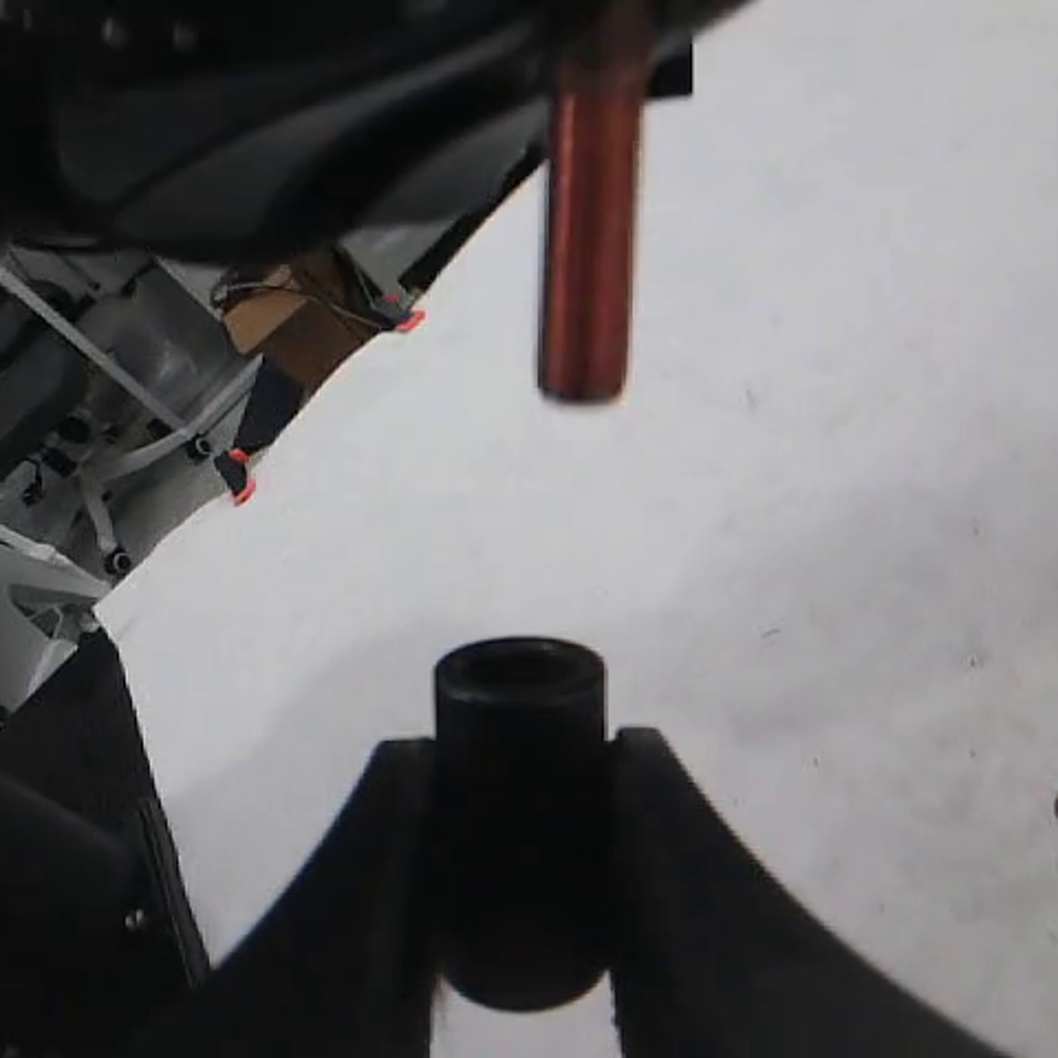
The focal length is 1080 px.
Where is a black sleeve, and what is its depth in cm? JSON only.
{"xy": [523, 847], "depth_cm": 10.4}
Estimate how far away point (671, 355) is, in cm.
47.5
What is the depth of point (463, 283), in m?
0.647
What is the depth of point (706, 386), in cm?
44.8
